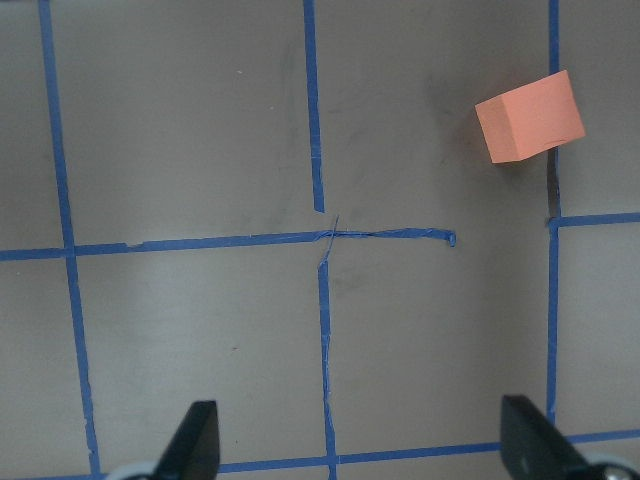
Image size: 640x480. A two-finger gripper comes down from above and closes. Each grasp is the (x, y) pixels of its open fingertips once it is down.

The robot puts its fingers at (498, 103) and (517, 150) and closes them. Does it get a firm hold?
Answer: No

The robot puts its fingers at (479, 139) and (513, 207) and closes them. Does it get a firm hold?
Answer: No

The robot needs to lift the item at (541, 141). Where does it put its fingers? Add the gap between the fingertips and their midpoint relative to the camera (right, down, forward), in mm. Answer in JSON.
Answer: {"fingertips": [[516, 79], [535, 159]], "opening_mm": 75, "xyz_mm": [190, -112, 431]}

